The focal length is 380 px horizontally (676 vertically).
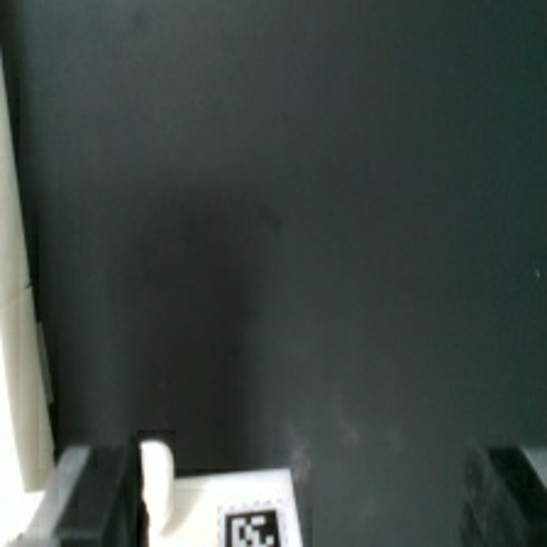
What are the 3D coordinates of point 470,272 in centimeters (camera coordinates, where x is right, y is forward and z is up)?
(11.0, 22.1, -0.1)

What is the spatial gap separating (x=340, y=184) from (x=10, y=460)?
6.70 inches

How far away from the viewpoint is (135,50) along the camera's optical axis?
0.184m

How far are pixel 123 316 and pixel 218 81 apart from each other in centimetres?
8.4

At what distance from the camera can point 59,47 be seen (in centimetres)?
18.0

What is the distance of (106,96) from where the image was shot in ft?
0.608

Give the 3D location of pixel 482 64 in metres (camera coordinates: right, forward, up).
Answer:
(0.109, 0.206, 0.061)

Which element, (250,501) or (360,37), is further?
(360,37)

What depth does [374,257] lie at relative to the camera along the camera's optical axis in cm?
21.3

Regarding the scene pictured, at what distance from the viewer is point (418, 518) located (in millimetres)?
240

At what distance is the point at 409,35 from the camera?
19.9cm

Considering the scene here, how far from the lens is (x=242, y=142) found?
0.196 metres

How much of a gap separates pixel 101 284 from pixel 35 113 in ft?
0.177

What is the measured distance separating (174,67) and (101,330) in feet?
0.278

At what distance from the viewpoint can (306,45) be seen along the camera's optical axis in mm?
193

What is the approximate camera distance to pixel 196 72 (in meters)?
0.189

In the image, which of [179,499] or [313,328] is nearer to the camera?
[179,499]

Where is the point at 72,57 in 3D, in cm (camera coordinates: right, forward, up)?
(-9.6, 18.1, 5.6)

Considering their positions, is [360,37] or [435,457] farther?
[435,457]

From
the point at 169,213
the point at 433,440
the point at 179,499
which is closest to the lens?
the point at 179,499

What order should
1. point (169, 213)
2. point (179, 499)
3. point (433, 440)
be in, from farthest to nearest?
point (433, 440)
point (169, 213)
point (179, 499)

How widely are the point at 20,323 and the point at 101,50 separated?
8.2 centimetres

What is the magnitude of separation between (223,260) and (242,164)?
0.030 meters
